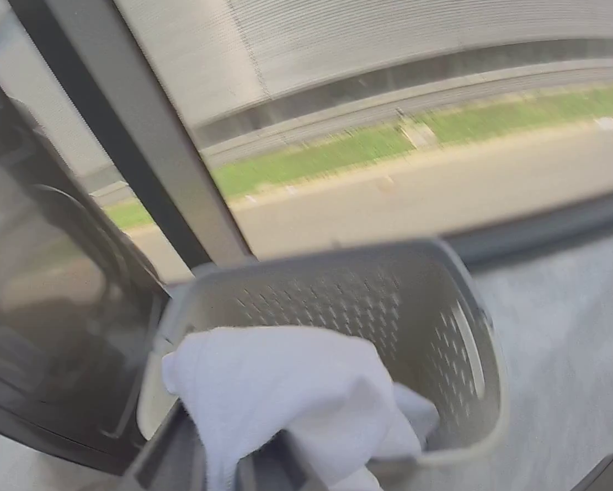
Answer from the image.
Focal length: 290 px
Operator: Measure how far pixel <87, 209> and pixel <174, 140> are from each other. I need it in millimetres.
Robot: 227 mm
Operator: What's the length of the vector from pixel <110, 13> to pixel <27, 226> in millimetres?
Robot: 422 mm
Operator: Depth of pixel <174, 140> from the viewer in millimetres?
Robot: 516 mm
Operator: So how far away from us is pixel <15, 173> in this picture in millimetres?
Robot: 252 mm
Operator: Report the depth value at pixel <110, 13>. I need it in millimetres.
Robot: 343 mm
Operator: How far from pixel <15, 173> is pixel <31, 193> in millimetres?
Robot: 37 mm
Operator: Tell me the distance from the camera to pixel <31, 193>. I need it in millimetres.
Robot: 278 mm
